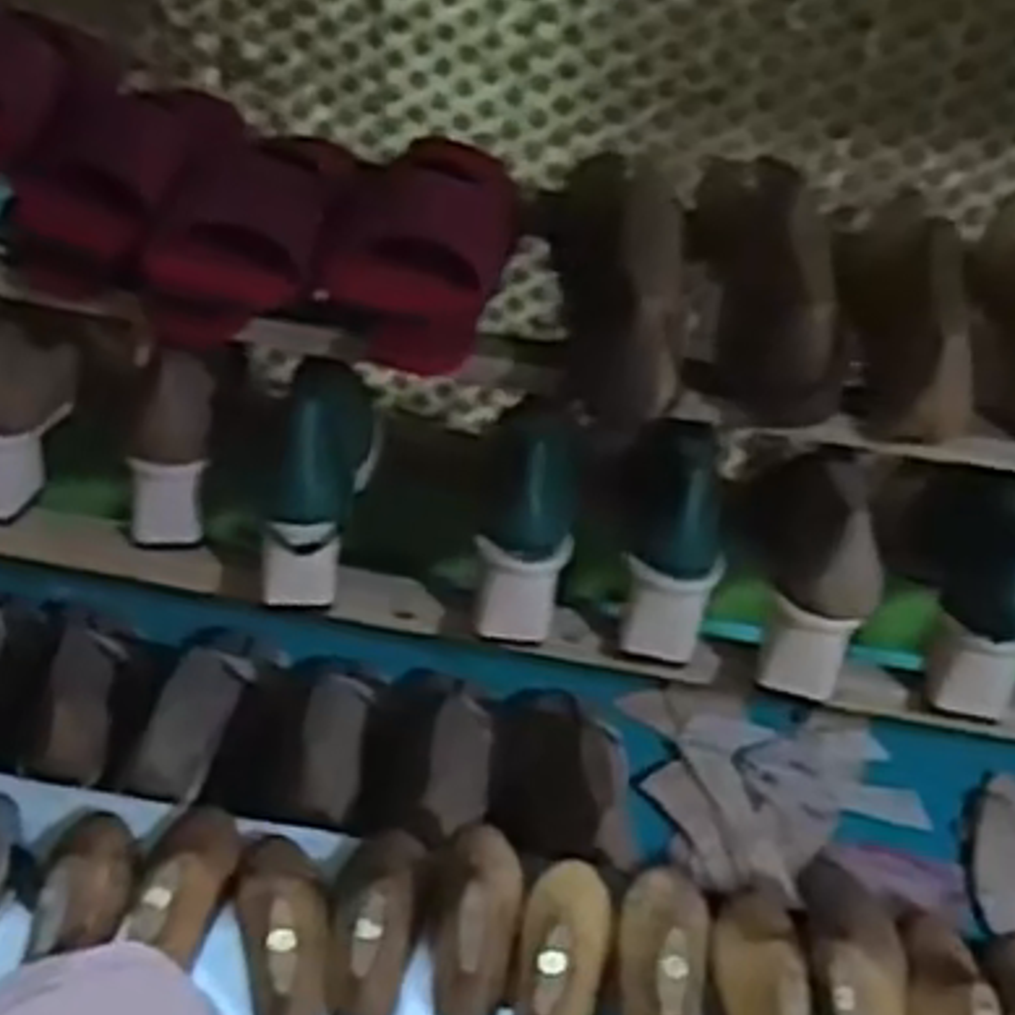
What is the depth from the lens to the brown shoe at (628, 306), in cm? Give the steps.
Edges: (614, 151), (621, 429)
Actual size parallel to the image plane ≈ 15.8 cm
Apparent size = √((621 - 614)² + (429 - 151)²) = 278 px
Focal length ≈ 1470 px
Distance from the camera = focal length · actual size / apparent size = 1470 · 15.8 / 278 = 83.5 cm
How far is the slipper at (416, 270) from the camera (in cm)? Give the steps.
Edges: (467, 144), (375, 361)
Actual size parallel to the image plane ≈ 13.5 cm
Apparent size = √((467 - 375)² + (361 - 144)²) = 236 px
Distance from the camera = focal length · actual size / apparent size = 1470 · 13.5 / 236 = 84.1 cm
